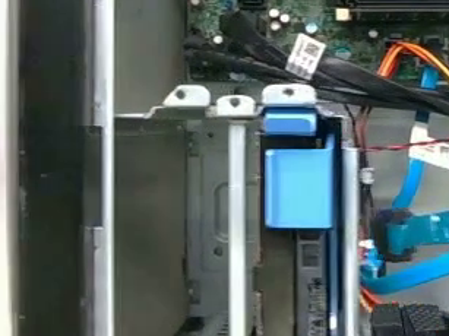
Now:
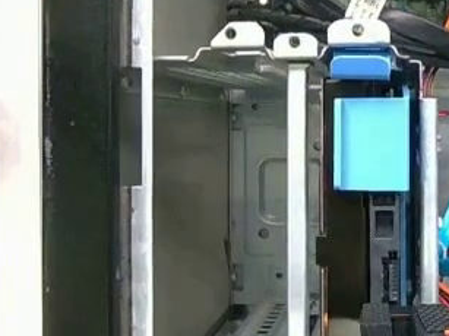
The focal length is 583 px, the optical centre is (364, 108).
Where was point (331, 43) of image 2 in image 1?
[266, 103]
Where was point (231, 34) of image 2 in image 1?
[181, 95]
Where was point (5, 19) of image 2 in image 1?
out of view
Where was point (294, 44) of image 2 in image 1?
[235, 104]
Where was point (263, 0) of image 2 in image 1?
[218, 39]
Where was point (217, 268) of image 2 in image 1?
[174, 284]
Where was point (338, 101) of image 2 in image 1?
[270, 153]
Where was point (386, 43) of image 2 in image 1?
[313, 103]
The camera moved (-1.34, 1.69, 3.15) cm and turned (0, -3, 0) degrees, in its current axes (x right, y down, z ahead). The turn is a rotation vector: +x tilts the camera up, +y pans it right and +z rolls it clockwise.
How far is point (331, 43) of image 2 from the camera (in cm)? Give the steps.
In image 1: (266, 103)
Lens distortion: small
With the camera's turn undone = (266, 103) rotated by (0, 3, 0) degrees = (297, 103)
Parallax in y = 103 − 43 = 60 px
Pixels from centre = 103 − 108 = -5 px
Depth = (focal length × move down − pixels from centre × move ahead) / parallax = (583 × 1.69 − (-5) × 3.15) / 60 = (985.27 − (-15.75)) / 60 = 1001.02 / 60 = 16.7 cm
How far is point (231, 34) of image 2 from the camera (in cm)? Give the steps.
In image 1: (181, 95)
Lens distortion: small
With the camera's turn undone = (181, 95) rotated by (0, 3, 0) degrees = (214, 95)
Parallax in y = 95 − 34 = 61 px
Pixels from centre = 95 − 108 = -13 px
Depth = (focal length × move down − pixels from centre × move ahead) / parallax = (583 × 1.69 − (-13) × 3.15) / 61 = (985.27 − (-40.95)) / 61 = 1026.22 / 61 = 16.8 cm
